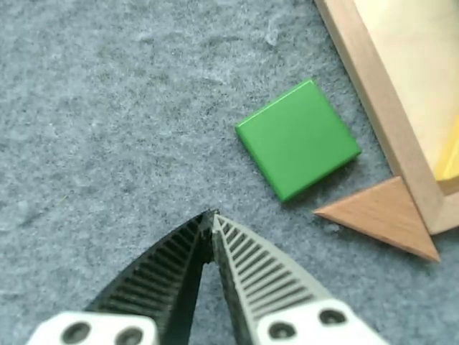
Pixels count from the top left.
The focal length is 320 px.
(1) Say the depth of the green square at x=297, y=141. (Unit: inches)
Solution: Looks like 4.8 in.
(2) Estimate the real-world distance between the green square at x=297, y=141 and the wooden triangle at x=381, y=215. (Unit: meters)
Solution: My estimate is 0.040 m.
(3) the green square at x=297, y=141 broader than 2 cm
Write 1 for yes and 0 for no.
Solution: 1
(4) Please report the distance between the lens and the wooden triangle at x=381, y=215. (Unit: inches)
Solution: The wooden triangle at x=381, y=215 sits about 4.6 in away.
